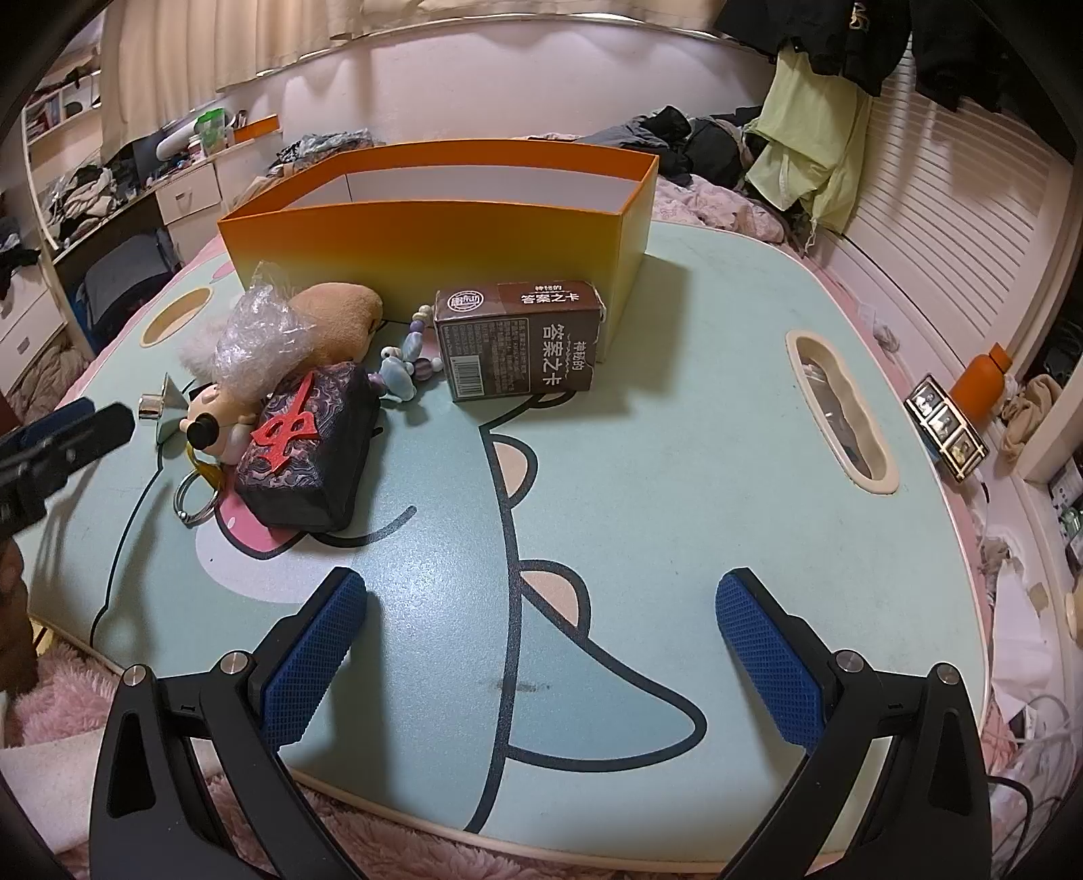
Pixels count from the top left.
<question>Is the dark pouch at <313, 447> lost if only the left half of the frame is kept? Answer in JSON.</question>
<answer>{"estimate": "no"}</answer>
<question>If the image were rotated a full 360 degrees, which side would the dark pouch at <313, 447> be on, right or left? Answer in JSON.</question>
<answer>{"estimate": "left"}</answer>
